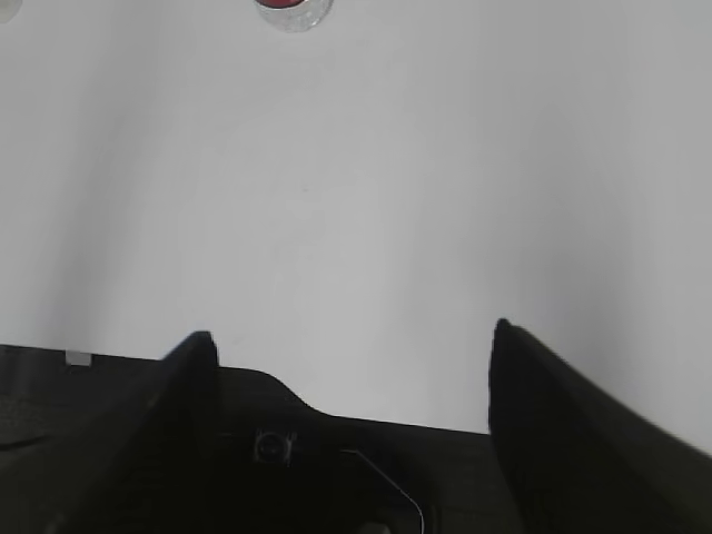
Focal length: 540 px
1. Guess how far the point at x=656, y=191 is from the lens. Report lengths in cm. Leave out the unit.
37.7
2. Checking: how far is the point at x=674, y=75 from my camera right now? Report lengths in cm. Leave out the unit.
39.5
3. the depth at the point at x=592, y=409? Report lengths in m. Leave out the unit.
0.084
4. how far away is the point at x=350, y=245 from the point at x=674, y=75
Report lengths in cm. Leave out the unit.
26.2
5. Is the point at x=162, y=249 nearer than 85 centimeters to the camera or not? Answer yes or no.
yes
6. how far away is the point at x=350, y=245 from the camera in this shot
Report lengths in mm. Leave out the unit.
404
